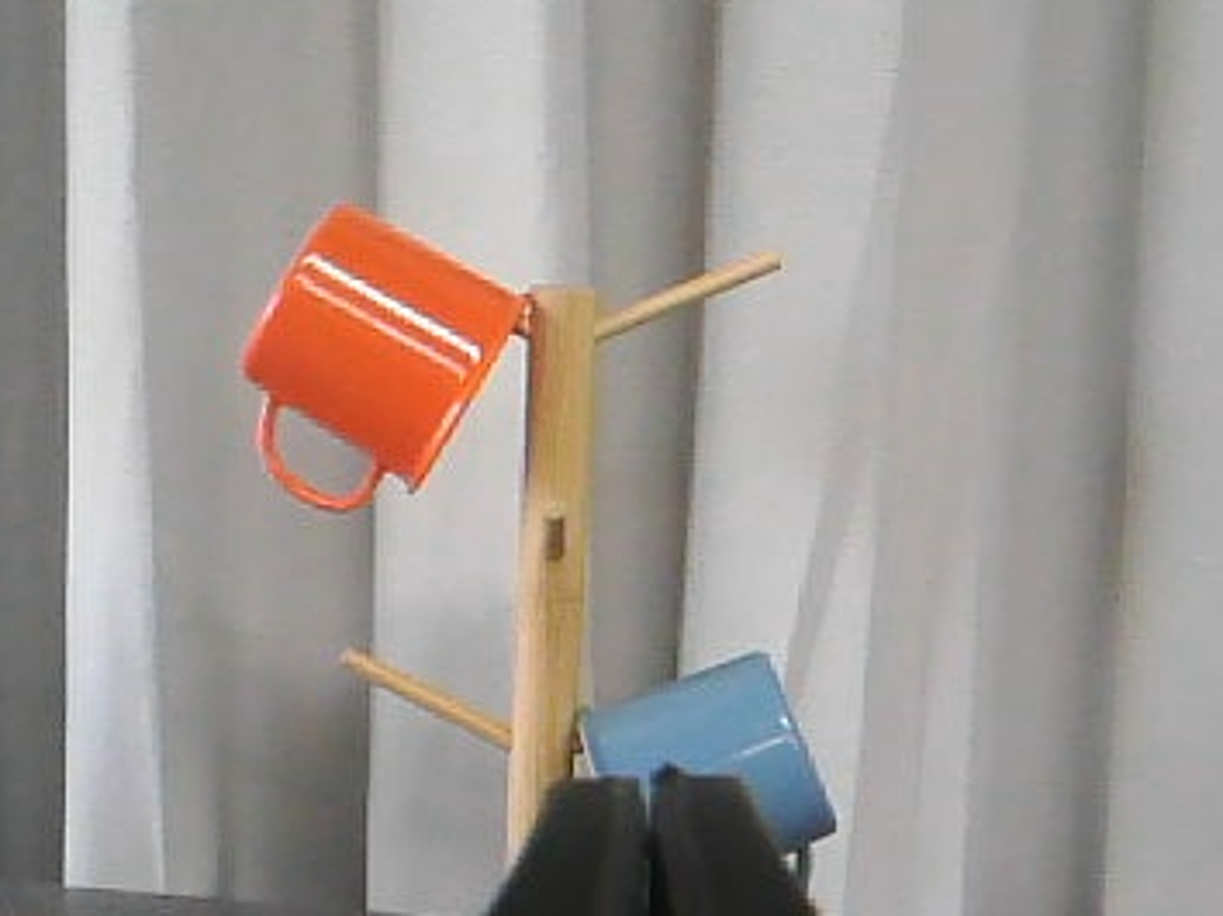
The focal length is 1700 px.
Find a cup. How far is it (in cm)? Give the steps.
Location: (378, 340)
Edge pixels: (267, 308), (455, 423)
Size in pixels = √((455 - 267)² + (423 - 308)²) = 220 px
Actual size ≈ 6.6 cm
Depth = focal length · actual size / size in pixels = 1700 · 6.6 / 220 = 51.0 cm
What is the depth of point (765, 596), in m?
0.69
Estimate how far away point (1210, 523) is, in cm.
66.9
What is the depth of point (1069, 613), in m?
0.70
